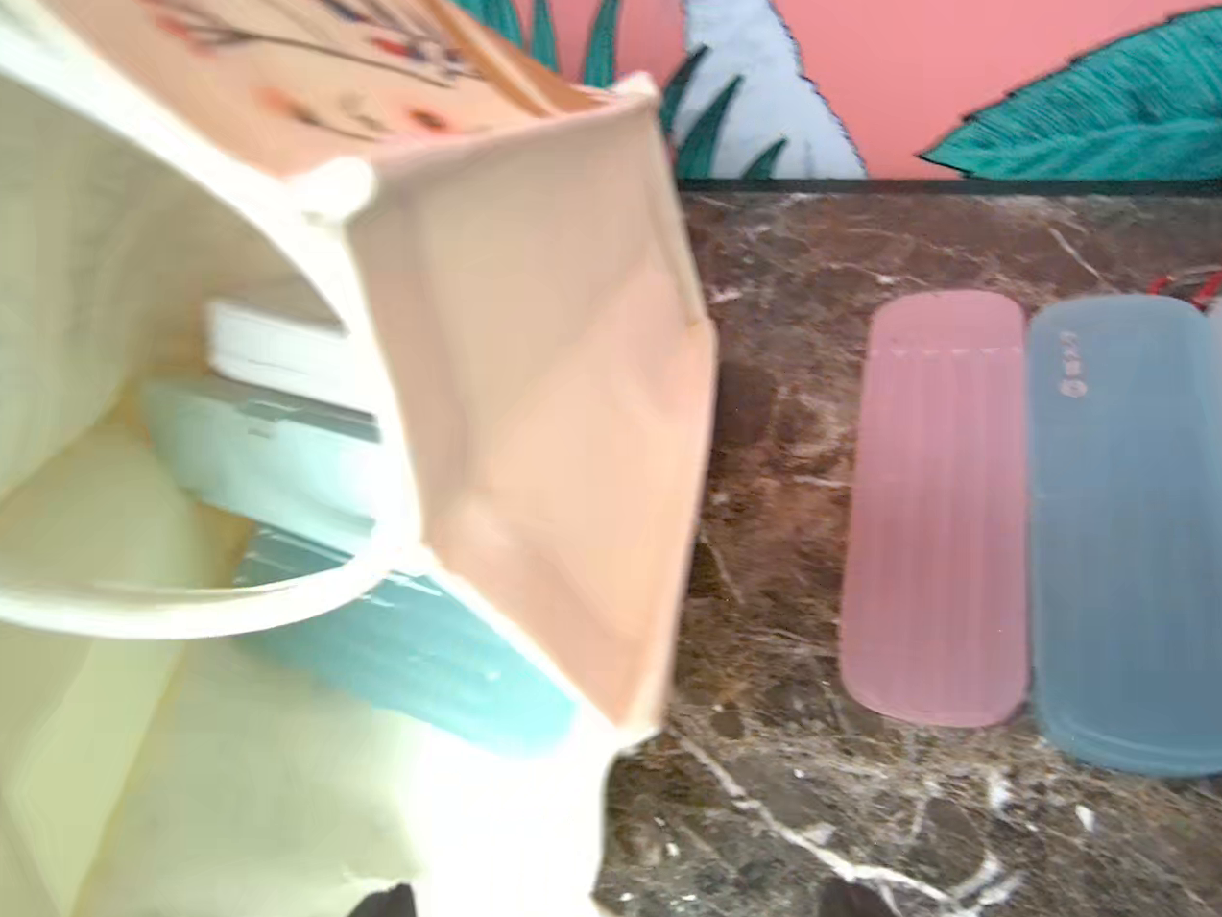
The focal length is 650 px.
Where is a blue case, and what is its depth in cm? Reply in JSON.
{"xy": [1144, 622], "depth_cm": 26.2}
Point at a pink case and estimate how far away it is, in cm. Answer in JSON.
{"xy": [933, 610], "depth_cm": 28.7}
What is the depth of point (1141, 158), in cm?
37.2
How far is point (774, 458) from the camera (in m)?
0.36
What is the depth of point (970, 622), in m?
0.28
